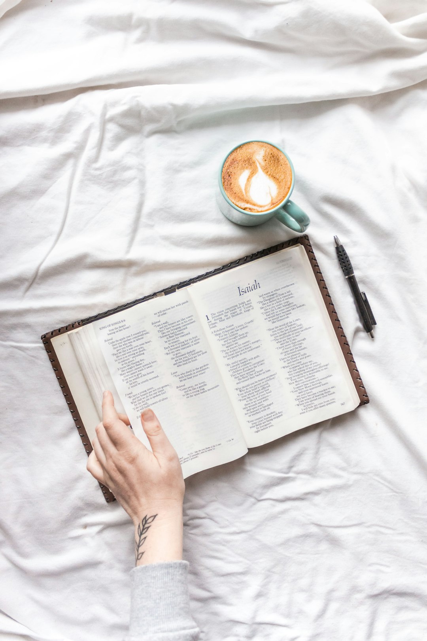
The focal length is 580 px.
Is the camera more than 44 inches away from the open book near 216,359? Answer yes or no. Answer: No.
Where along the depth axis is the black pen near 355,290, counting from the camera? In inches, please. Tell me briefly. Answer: Somewhere near 28.5 inches.
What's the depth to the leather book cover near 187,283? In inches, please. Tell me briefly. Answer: Looks like 27.9 inches.
